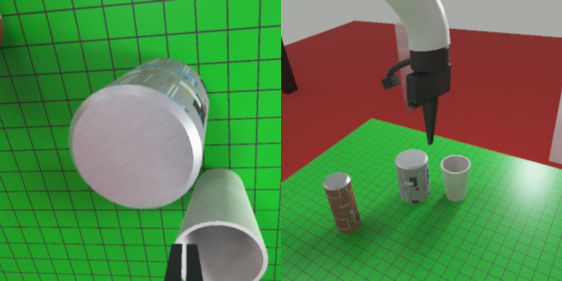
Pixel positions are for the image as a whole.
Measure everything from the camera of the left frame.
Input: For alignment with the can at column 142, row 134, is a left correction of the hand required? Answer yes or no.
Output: Yes.
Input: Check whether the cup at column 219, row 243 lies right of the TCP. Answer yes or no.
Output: Yes.
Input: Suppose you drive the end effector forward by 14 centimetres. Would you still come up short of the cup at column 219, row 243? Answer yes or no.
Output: No.
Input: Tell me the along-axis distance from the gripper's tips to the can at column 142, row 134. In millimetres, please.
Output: 31 millimetres.
